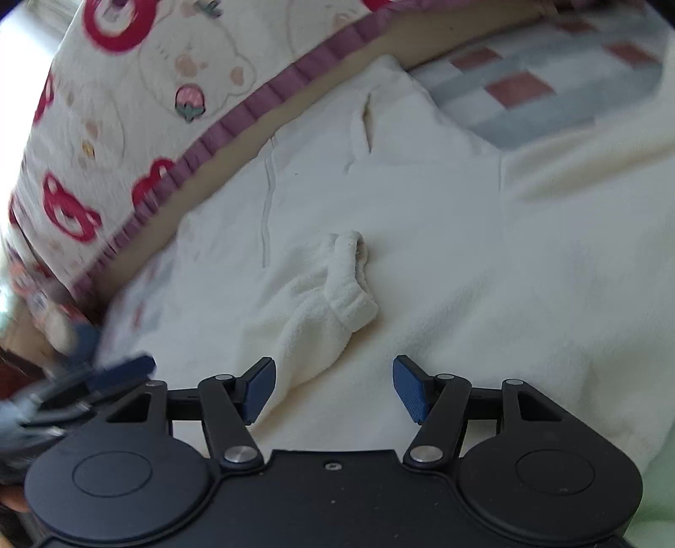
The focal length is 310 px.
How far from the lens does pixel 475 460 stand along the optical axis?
51 mm

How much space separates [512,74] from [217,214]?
17.82 inches

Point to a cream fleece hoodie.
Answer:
(422, 219)

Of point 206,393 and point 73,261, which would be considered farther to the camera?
point 73,261

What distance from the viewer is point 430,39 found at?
34.9cm

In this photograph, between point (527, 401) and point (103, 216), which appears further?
point (103, 216)

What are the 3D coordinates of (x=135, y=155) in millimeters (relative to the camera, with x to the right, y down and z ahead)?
(-398, -275, 501)

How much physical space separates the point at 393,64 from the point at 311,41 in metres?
0.127

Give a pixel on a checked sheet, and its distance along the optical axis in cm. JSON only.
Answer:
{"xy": [527, 89], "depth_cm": 23.2}

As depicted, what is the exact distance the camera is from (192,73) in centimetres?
38.7

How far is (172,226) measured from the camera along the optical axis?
655mm

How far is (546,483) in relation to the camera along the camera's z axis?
0.041m

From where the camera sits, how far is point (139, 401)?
7.4 centimetres

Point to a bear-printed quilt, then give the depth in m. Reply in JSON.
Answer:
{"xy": [106, 139], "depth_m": 0.459}

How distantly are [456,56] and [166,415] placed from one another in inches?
20.19

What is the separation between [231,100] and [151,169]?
236mm

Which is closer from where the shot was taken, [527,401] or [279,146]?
[527,401]

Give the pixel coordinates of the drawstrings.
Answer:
[267,202]

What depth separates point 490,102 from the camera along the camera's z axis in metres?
0.258

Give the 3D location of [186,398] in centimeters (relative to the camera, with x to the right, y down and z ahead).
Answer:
(-4.4, 3.2, 8.3)

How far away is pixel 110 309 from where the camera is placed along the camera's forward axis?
0.765m
